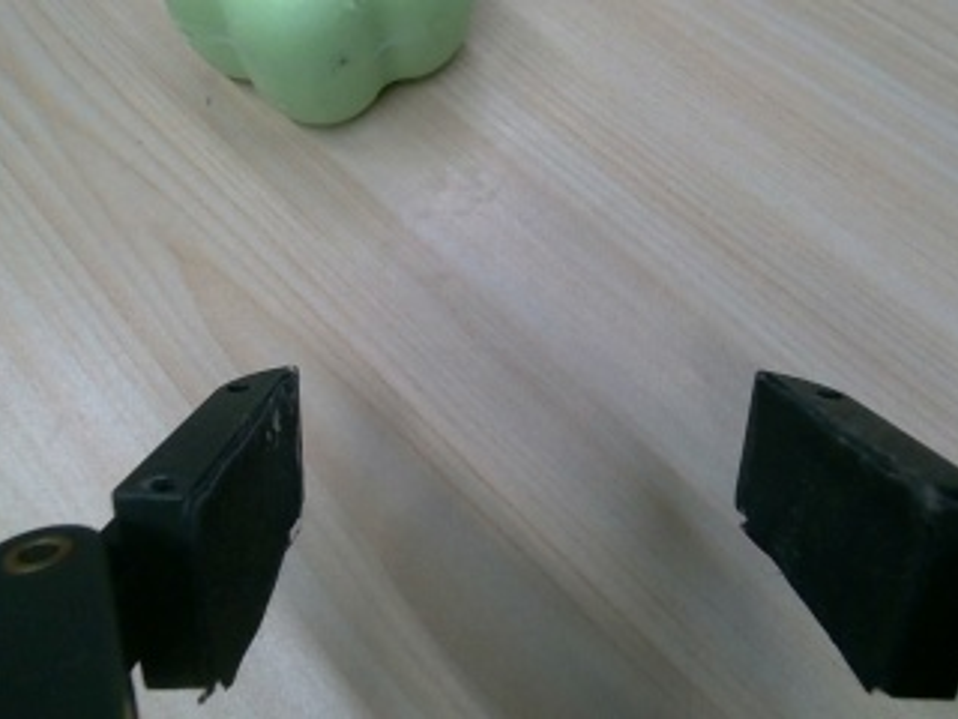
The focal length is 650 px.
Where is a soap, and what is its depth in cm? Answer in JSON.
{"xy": [324, 46], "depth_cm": 12.2}
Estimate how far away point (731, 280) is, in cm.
13.5
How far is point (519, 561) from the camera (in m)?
0.12
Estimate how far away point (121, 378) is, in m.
0.13
